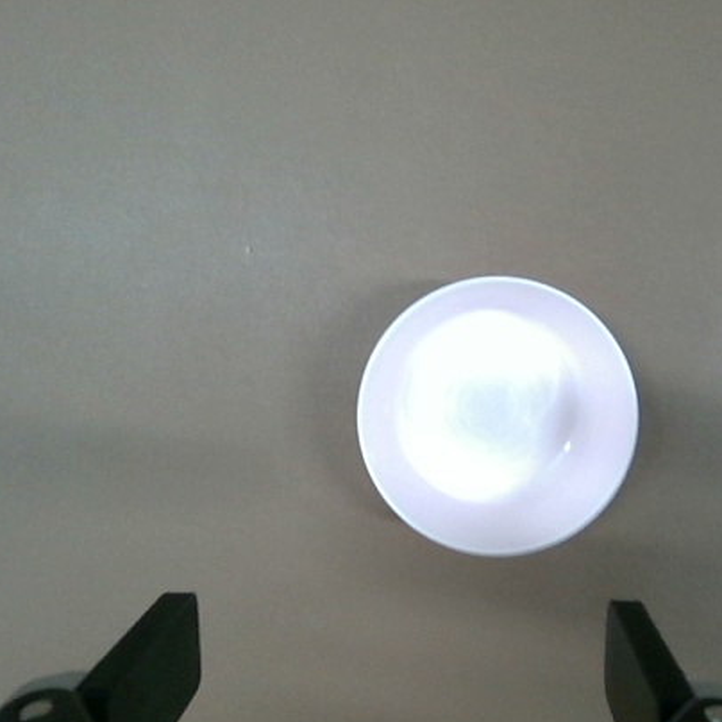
(1) Hey, how wide's the white bowl at column 499, row 413?
Solution: About 12.1 centimetres.
(2) Say the depth of the white bowl at column 499, row 413.
Solution: About 33.5 centimetres.
